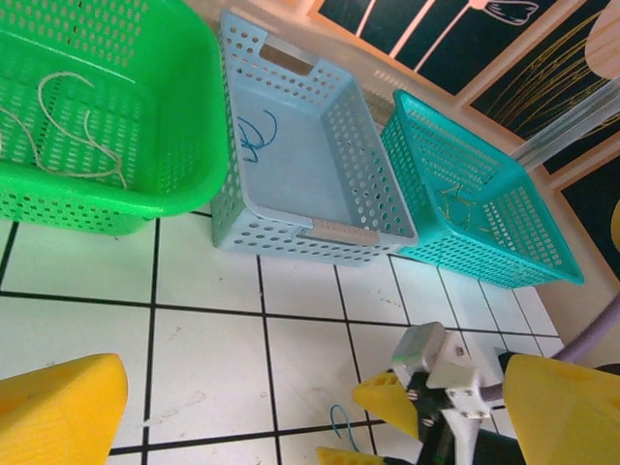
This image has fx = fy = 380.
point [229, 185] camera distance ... 34.4 cm.
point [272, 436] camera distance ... 30.1 cm.
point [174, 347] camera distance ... 29.4 cm.
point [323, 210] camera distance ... 48.0 cm.
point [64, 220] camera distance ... 27.3 cm.
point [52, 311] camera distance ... 26.1 cm.
